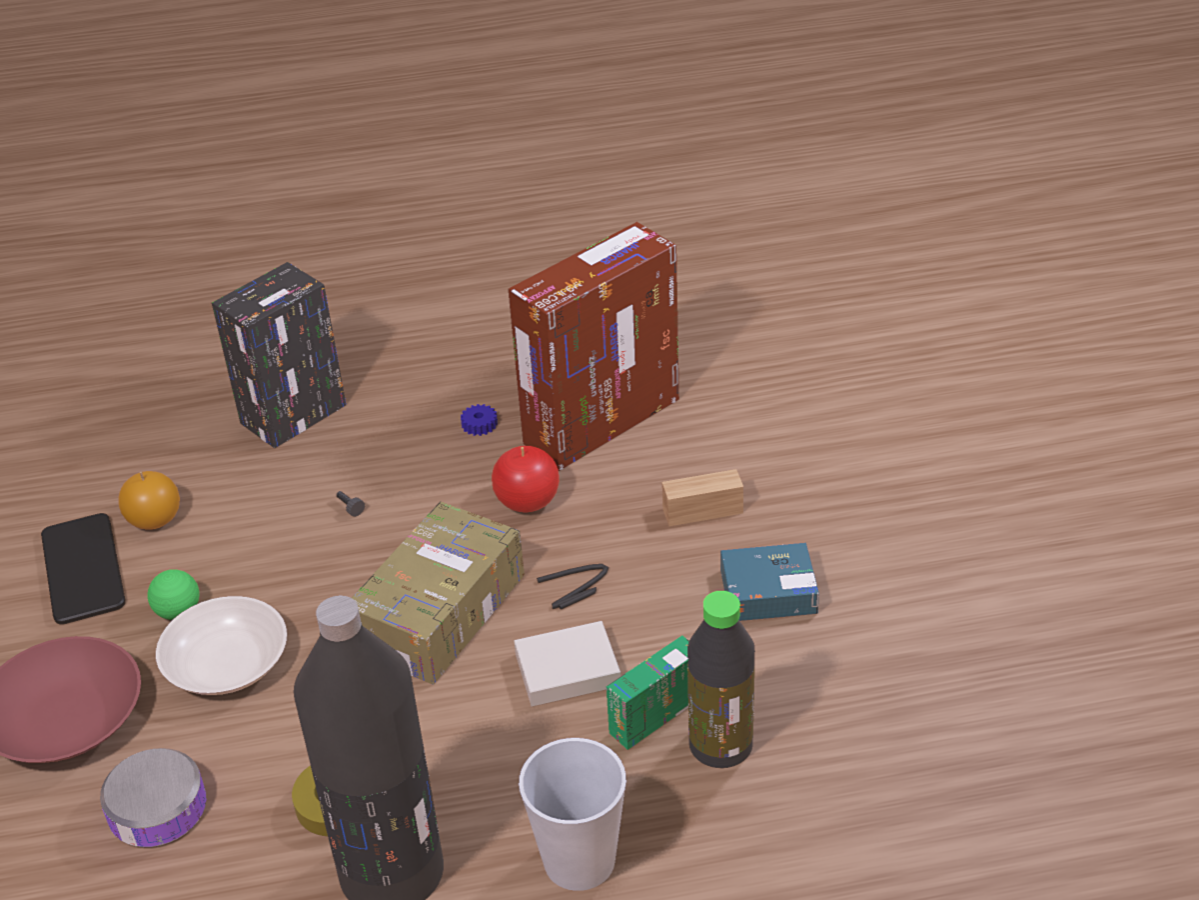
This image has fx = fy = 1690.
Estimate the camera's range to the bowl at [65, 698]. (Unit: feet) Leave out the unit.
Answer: 5.1
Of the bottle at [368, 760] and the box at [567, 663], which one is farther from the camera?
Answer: box
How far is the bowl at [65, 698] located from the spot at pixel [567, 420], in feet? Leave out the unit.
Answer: 1.8
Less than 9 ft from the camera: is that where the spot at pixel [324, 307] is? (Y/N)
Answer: Y.
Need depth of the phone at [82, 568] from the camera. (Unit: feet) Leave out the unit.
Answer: 5.6
